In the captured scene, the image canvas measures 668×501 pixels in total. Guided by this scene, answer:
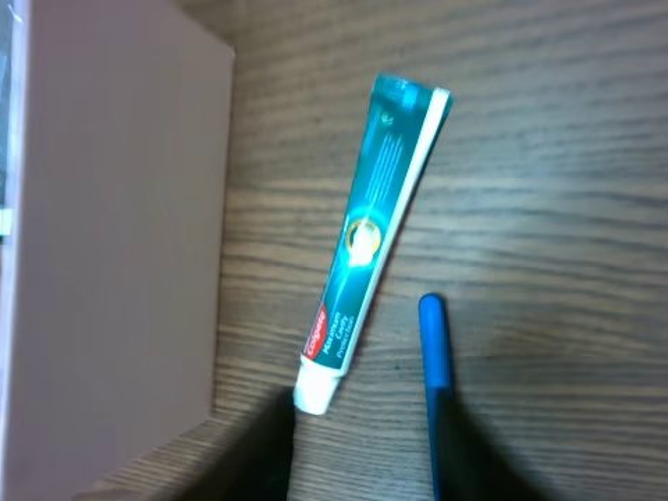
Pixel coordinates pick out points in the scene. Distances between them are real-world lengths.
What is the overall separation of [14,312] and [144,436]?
0.260 ft

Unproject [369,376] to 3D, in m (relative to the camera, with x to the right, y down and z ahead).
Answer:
(0.016, 0.056, 0.202)

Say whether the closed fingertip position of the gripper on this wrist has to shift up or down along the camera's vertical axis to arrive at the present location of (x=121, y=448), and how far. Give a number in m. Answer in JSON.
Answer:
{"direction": "down", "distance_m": 0.041}

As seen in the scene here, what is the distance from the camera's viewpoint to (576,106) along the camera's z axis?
0.173m

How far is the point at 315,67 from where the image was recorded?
0.701 feet

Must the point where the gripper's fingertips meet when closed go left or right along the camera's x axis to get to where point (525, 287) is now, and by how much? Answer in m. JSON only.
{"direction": "right", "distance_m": 0.073}

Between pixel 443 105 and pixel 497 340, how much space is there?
10.1 cm

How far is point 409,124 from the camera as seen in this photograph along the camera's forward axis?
187 mm

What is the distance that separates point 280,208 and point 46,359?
112mm

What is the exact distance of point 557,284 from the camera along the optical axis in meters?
0.175

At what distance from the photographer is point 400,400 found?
0.197 metres

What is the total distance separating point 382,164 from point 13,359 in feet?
0.464

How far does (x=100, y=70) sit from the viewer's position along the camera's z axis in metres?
0.156

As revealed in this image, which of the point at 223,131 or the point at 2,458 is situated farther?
the point at 223,131

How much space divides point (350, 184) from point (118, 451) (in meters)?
0.142

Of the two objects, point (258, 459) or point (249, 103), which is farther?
point (249, 103)

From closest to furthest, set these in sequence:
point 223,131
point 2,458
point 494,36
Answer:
point 2,458 < point 494,36 < point 223,131

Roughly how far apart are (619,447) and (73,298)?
205 mm

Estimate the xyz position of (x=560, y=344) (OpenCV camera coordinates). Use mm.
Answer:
(90, 37, 174)

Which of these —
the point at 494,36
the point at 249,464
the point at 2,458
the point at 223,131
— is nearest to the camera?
the point at 249,464

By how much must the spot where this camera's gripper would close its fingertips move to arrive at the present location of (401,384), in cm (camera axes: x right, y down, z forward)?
(2.5, 2.4, 10.2)

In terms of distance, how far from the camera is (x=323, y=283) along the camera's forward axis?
0.691 ft

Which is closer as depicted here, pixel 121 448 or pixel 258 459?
pixel 258 459

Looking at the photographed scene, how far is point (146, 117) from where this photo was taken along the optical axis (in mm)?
178

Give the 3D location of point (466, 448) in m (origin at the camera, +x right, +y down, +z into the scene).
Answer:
(0.020, 0.029, 0.065)

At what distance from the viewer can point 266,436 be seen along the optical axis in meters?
0.073

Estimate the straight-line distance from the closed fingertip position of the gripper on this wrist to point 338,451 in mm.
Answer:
126
